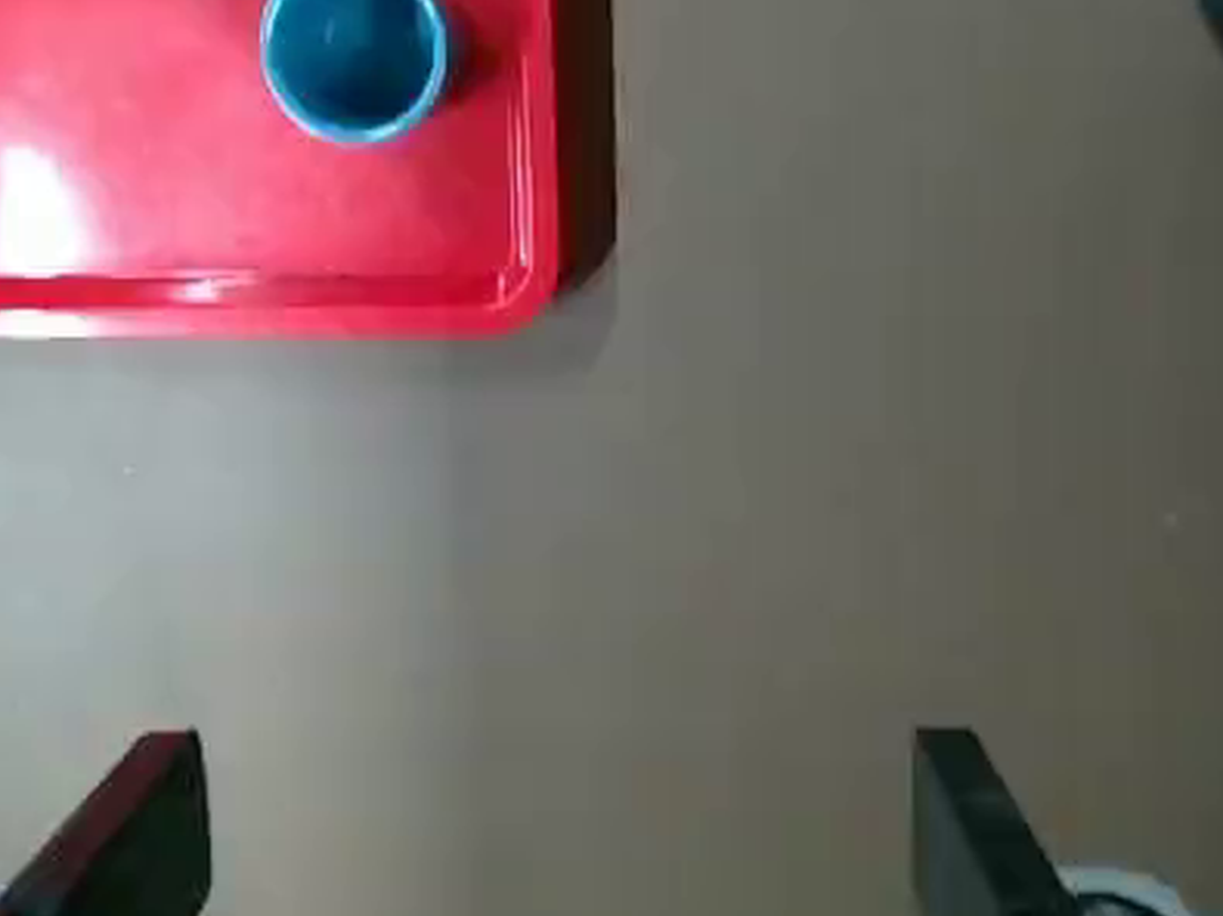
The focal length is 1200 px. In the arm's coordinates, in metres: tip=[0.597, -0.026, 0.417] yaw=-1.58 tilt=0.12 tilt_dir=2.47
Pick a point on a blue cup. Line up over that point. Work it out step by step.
Blue cup: pixel (354, 29)
Going straight down, the gripper lands at: (683, 254)
Offset right in the picture ≈ -0.146 m
Offset up in the picture ≈ 0.105 m
Picture right, in the arm's axes = (cos(yaw), sin(yaw)) = (cos(-1.58), sin(-1.58)) = (-0.009, -1.000)
Picture up, in the arm's axes = (-sin(yaw), cos(yaw)) = (1.000, -0.009)
Move = offset right * picture right + offset up * picture up = -0.146 * (-0.009, -1.000) + 0.105 * (1.000, -0.009) = (0.106, 0.145) m
Target = tip + move = (0.597, -0.026) + (0.106, 0.145) = (0.703, 0.119) m
Length of the move = sqrt(0.106^2 + 0.145^2) = 0.180 m
Lined up already (within 0.02 m)? 0.180 >= 0.02, so no
